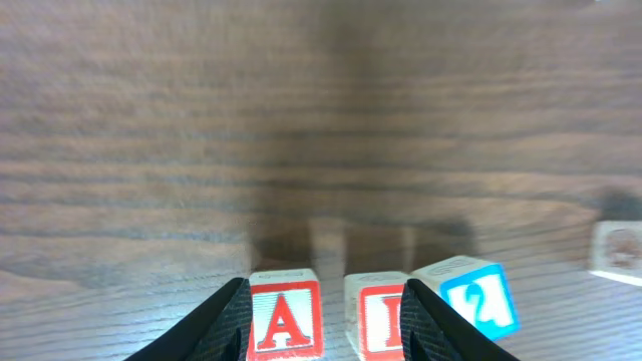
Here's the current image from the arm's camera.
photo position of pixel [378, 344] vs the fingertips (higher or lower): Lower.
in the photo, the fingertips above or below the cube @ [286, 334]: Above.
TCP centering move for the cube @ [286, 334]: Left: 0.013 meters, down: 0.035 meters.
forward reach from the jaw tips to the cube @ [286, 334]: 0.015 meters.
